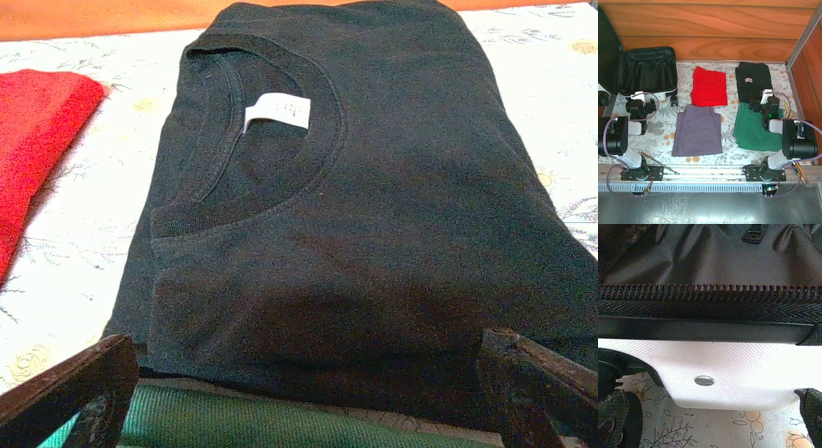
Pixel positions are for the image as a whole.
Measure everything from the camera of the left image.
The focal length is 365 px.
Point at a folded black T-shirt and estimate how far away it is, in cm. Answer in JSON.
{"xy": [356, 205], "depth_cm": 19.7}
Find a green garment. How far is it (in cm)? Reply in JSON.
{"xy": [262, 424], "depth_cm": 13.1}
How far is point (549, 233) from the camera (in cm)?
17.6
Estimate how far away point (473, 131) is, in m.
0.22
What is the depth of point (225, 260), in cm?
17.7
